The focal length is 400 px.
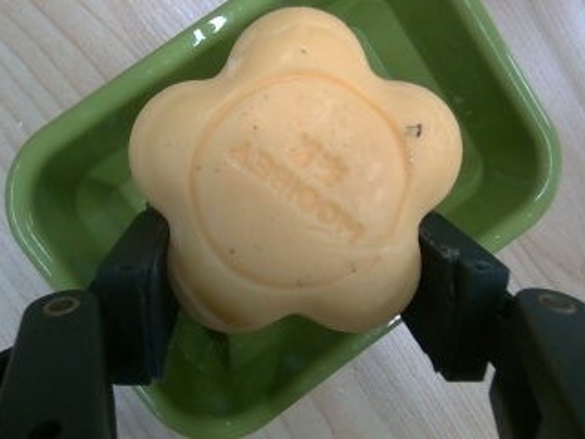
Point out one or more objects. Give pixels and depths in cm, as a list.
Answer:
- flower-shaped orange soap (297, 169): 6.7 cm
- green soap dish (48, 192): 9.2 cm

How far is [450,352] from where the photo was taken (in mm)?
76

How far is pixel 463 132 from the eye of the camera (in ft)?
0.388

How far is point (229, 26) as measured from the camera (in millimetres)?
92

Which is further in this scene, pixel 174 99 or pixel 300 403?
pixel 300 403

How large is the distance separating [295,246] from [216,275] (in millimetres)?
15

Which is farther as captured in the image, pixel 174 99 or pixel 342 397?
pixel 342 397

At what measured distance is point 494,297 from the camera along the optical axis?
0.072 m

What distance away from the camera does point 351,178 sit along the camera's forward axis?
6.8cm

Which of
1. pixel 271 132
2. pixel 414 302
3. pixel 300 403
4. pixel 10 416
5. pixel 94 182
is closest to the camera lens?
pixel 10 416

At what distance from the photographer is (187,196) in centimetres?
6.9

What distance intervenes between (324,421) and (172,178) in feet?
0.367

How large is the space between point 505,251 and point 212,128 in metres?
0.127

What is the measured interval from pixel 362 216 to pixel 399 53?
72 mm

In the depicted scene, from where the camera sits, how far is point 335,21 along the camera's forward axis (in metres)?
0.072

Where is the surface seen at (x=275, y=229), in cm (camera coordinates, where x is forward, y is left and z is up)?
(6.8, 0.3, -0.2)

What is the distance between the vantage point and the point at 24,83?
115 millimetres

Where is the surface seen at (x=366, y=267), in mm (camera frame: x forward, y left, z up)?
(72, -13, -9)
